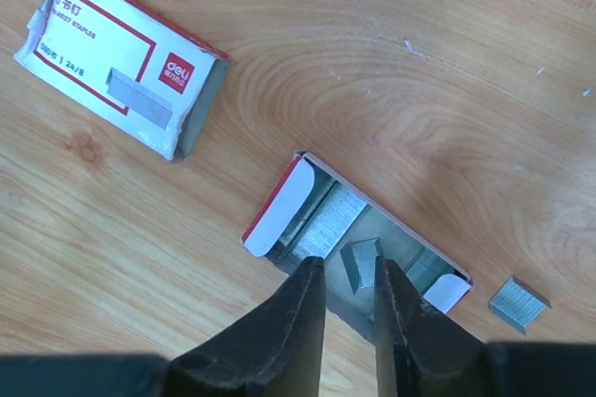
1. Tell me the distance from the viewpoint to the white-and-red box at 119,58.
The camera is 0.159 meters from the white-and-red box at 119,58.
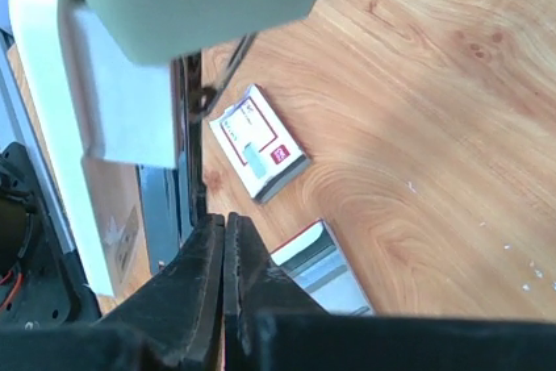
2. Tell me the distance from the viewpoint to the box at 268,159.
The camera is 0.320 meters from the box at 268,159.
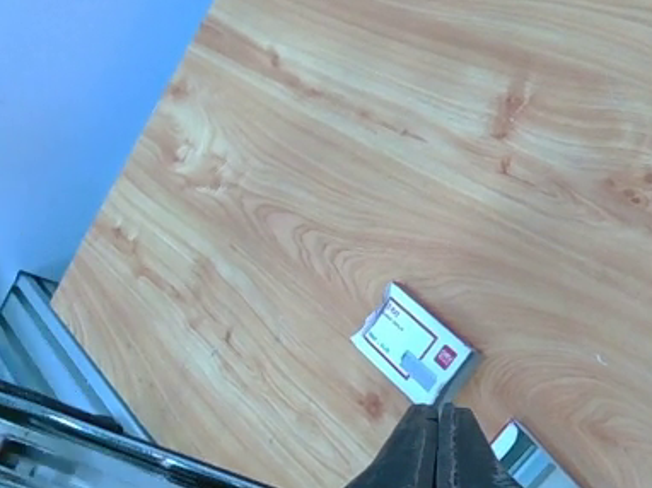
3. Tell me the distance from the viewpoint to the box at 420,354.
The camera is 0.362 meters from the box at 420,354.
